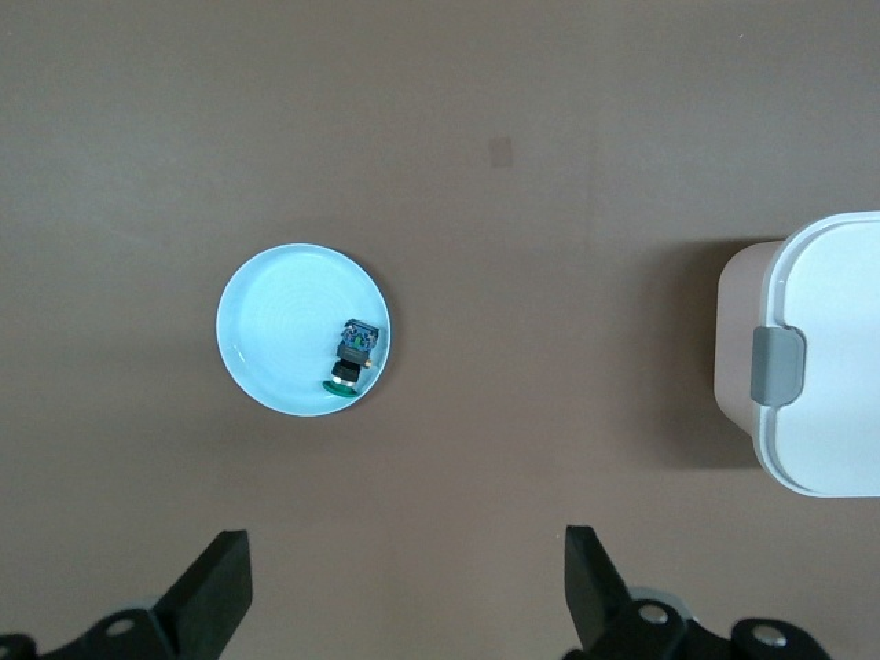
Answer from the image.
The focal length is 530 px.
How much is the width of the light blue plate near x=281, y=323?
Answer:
Approximately 0.185 m.
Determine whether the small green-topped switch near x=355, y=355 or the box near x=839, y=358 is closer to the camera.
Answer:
The box.
